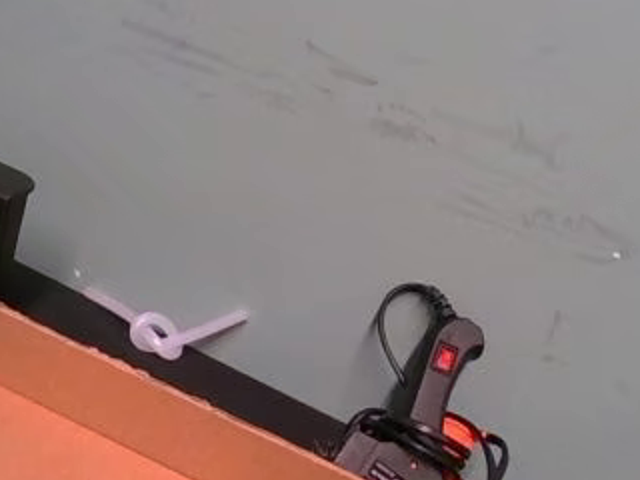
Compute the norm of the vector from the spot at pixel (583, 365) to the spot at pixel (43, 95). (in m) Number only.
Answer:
0.324
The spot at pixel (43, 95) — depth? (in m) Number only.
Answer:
0.445
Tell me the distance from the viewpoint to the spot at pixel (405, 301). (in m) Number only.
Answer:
0.412
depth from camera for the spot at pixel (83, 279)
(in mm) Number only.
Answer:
472
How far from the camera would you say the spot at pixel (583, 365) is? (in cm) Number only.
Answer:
39.2
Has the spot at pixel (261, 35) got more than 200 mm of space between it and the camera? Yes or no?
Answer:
yes
